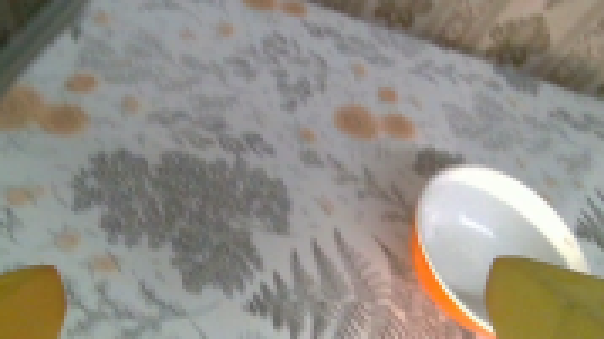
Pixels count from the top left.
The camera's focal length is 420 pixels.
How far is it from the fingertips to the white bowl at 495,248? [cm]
Roughly 28 centimetres
